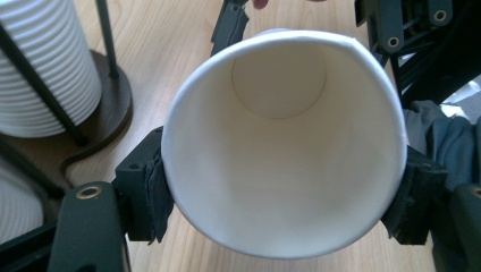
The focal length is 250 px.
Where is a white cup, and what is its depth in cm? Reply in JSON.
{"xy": [285, 138], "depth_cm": 11.8}
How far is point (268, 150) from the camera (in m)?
0.114
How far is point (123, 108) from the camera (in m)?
0.196
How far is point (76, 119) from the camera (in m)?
0.173
